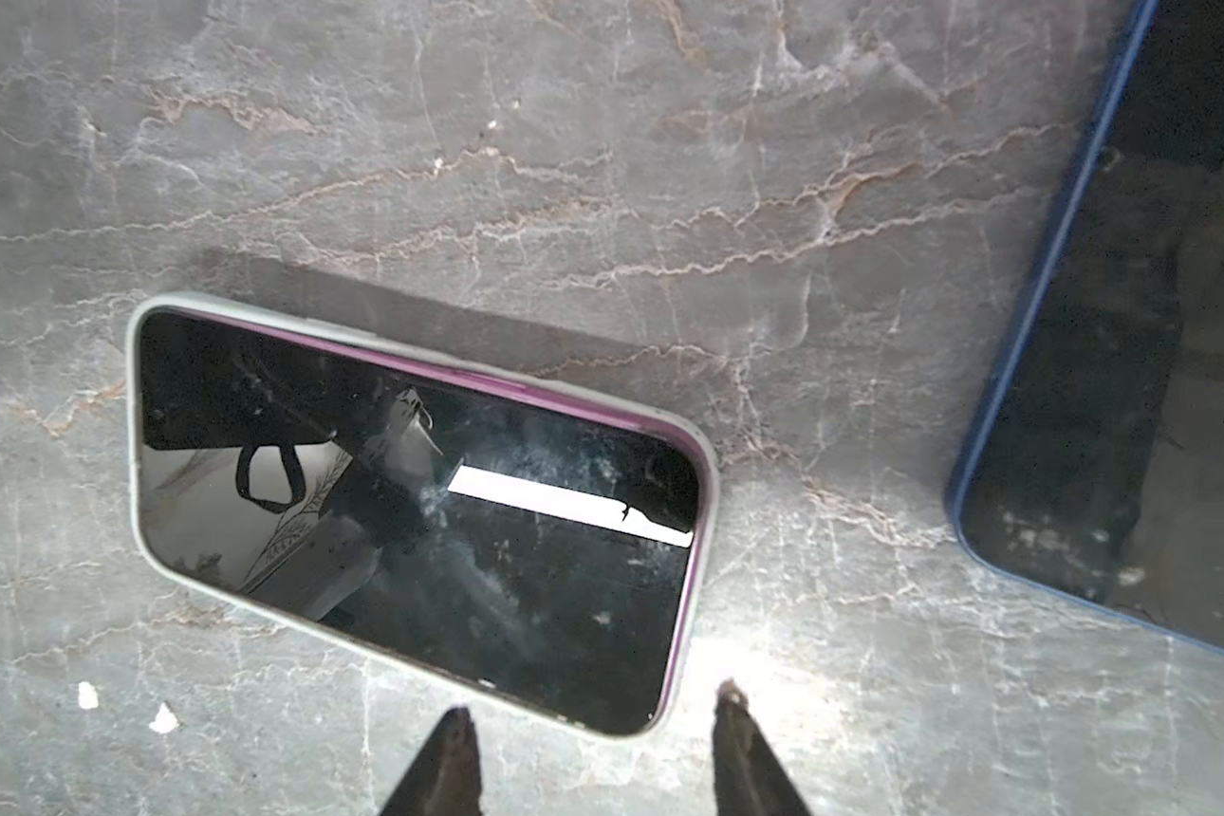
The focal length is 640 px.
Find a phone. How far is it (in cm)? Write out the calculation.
Location: (462, 514)
Opposite edges: (361, 648), (443, 354)
Apparent span = sqrt((443 - 361)**2 + (648 - 354)**2) = 305 px
Real span ~ 7.6 cm
Distance from the camera = focal length * real span / apparent span = 640 * 7.6 / 305 = 15.9 cm
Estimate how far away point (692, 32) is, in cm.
13.5
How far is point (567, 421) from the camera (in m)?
0.14
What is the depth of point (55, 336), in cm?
18.8
